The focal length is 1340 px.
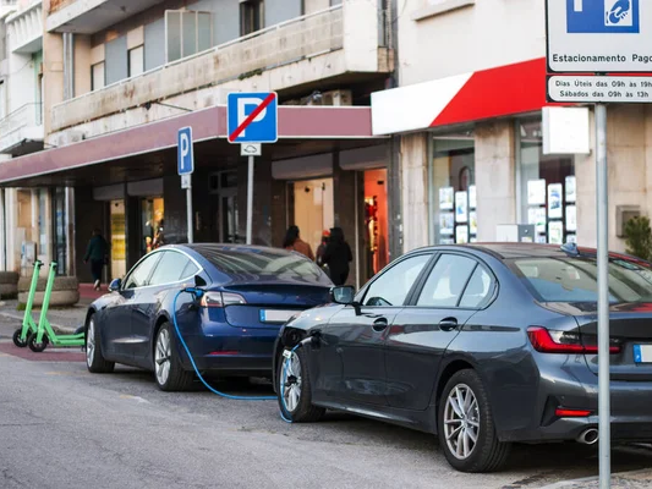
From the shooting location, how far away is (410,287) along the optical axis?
9424 mm

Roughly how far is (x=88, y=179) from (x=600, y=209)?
103 feet

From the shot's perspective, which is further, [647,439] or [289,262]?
[289,262]

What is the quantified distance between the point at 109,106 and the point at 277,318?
74.0 feet

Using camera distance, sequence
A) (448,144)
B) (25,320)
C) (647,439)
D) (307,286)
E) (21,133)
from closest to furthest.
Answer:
1. (647,439)
2. (307,286)
3. (25,320)
4. (448,144)
5. (21,133)

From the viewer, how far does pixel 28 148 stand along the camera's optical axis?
144 ft

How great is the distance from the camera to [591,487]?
7454mm

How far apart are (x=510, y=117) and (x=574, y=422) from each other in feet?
40.6

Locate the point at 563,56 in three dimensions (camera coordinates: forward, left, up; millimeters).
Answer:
(6863, -1218, 964)

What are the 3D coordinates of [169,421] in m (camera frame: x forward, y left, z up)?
(10.81, 1.26, -1.43)

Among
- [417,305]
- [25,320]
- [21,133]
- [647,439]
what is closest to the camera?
[647,439]

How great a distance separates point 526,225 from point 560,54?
29.5 ft

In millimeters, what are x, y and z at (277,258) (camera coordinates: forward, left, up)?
(13584, 496, -143)

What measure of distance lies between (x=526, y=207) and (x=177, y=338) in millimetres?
8378

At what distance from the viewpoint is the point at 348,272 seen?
22747 millimetres

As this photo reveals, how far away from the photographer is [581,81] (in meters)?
6.88

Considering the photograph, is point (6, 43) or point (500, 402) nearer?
point (500, 402)

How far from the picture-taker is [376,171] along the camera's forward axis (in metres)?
24.8

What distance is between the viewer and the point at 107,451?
357 inches

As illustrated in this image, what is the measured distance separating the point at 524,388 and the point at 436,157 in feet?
47.4

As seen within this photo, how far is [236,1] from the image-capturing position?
2899 centimetres

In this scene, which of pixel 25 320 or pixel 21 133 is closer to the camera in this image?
pixel 25 320

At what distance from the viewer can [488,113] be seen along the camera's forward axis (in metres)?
19.3
